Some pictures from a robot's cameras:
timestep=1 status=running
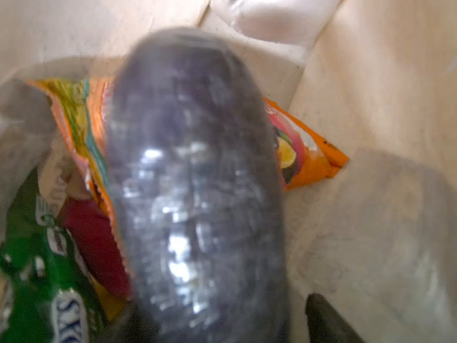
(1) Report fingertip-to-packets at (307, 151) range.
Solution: About 0.093 m from the packets at (307, 151).
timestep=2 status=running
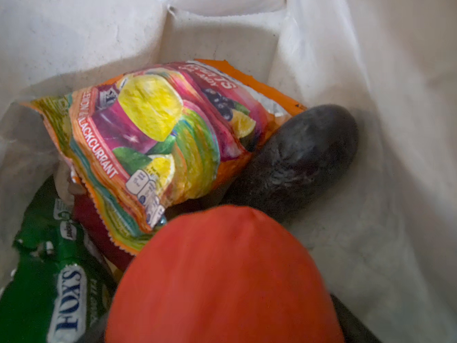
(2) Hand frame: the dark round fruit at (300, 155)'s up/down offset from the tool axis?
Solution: Target offset 0.046 m up.
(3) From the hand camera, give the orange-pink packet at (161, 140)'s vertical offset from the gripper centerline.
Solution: Roughly 0.050 m up.
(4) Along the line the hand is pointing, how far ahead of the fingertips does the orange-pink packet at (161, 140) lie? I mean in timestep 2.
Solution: Approx. 0.052 m.
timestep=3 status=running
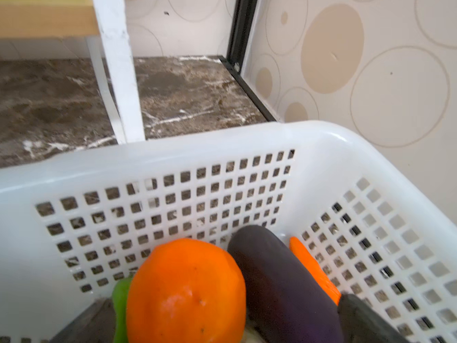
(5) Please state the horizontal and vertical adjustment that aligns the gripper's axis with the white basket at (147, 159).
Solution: Roughly 0.044 m to the left and 0.037 m up.
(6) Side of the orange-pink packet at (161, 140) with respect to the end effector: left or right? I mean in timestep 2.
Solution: I'm going with left.
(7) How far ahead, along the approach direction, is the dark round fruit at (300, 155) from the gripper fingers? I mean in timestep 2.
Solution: 0.043 m along the approach axis.
